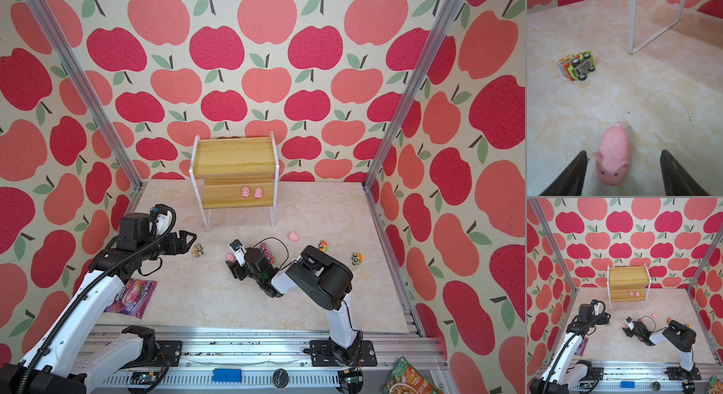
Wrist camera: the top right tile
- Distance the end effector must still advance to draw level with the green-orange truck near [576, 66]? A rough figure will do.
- ~10 centimetres
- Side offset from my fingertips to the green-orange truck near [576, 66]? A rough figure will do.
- 7 centimetres to the left
